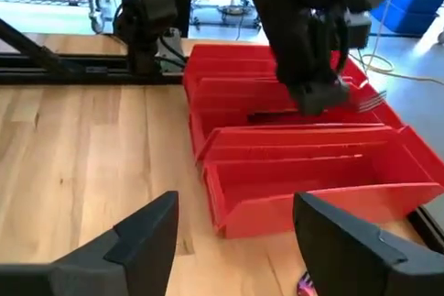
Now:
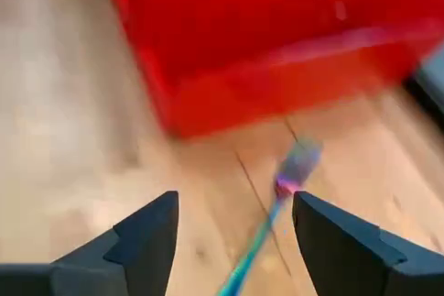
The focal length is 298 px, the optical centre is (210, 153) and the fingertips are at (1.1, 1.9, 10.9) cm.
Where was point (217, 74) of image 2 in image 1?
[265, 197]
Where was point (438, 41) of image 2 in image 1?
[433, 195]
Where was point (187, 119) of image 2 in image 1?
[235, 225]
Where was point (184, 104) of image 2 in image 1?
[239, 215]
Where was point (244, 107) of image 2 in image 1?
[280, 221]
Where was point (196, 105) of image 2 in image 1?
[246, 217]
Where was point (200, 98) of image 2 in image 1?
[251, 213]
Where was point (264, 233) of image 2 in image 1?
out of view
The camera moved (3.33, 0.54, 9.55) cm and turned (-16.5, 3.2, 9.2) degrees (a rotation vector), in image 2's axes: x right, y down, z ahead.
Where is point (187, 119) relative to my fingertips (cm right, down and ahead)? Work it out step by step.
In image 1: (235, 225)
Lens distortion: small
Without the rotation = (235, 225) rotated by (16.5, -3.2, -9.2) degrees = (222, 135)
Shift in x = 222 - 187 = 35 px
Pixels from centre = 222 - 210 = 12 px
Depth = (focal length × move right - pixels from centre × move ahead) / shift = (298 × 3.33 - 12 × 9.55) / 35 = (992.34 - 114.6) / 35 = 877.74 / 35 = 25.1 cm
Right of the camera = (x - centre x) × depth / focal length = (187 - 210) × 25.1 / 298 = -1.9 cm
Down from the camera = (y - centre y) × depth / focal length = (119 - 153) × 25.1 / 298 = -2.9 cm
Offset = (right, down, depth) - fingertips = (-1.9, -2.9, 25.1) - (1.1, 1.9, 10.9) = (-3.0, -4.8, 14.2) cm
Between the fingers? no
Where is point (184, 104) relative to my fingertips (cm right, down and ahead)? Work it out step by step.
In image 1: (239, 215)
Lens distortion: small
Without the rotation = (239, 215) rotated by (16.5, -3.2, -9.2) degrees = (224, 125)
Shift in x = 224 - 184 = 40 px
Pixels from centre = 224 - 210 = 14 px
Depth = (focal length × move right - pixels from centre × move ahead) / shift = (298 × 3.33 - 14 × 9.55) / 40 = (992.34 - 133.7) / 40 = 858.64 / 40 = 21.5 cm
Right of the camera = (x - centre x) × depth / focal length = (184 - 210) × 21.5 / 298 = -1.9 cm
Down from the camera = (y - centre y) × depth / focal length = (104 - 153) × 21.5 / 298 = -3.5 cm
Offset = (right, down, depth) - fingertips = (-1.9, -3.5, 21.5) - (1.1, 1.9, 10.9) = (-3.0, -5.4, 10.6) cm
Between the fingers? no
